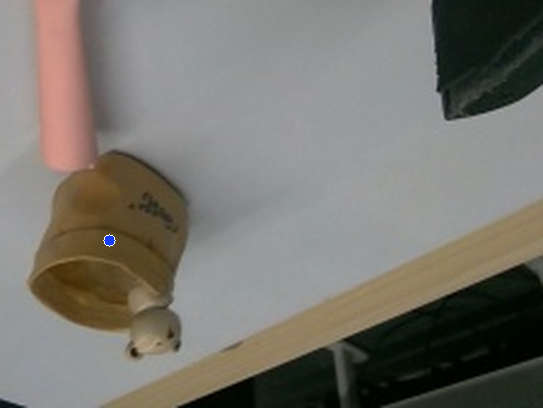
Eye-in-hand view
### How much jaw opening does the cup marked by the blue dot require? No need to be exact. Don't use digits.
Seven centimetres.

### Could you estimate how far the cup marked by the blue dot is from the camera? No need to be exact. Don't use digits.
Twenty-seven centimetres.

